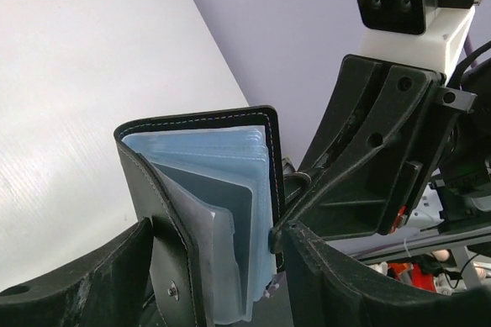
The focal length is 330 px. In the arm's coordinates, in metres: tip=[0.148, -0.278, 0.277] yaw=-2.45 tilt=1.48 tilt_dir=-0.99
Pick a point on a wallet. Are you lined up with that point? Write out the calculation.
Wallet: pixel (203, 171)
Spot straight below the gripper: (11, 306)
Error right in the image ≈ -0.025 m, ignoring height (the point only appears right of the landing spot because of the viewpoint)
Error up in the image ≈ 0.013 m
Image right, in the arm's axes = (cos(yaw), sin(yaw)) = (cos(-2.45), sin(-2.45)) = (-0.770, -0.638)
Image up, in the arm's axes = (-sin(yaw), cos(yaw)) = (0.638, -0.770)
Move = error right × image right + error up × image up = -0.025 × (-0.770, -0.638) + 0.013 × (0.638, -0.770) = (0.028, 0.006) m
Target = tip + move = (0.148, -0.278) + (0.028, 0.006) = (0.176, -0.272) m
Length of the move = √(0.028² + 0.006²) = 0.029 m
Lined up (within 0.02 m)? 0.029 ≥ 0.02, so no
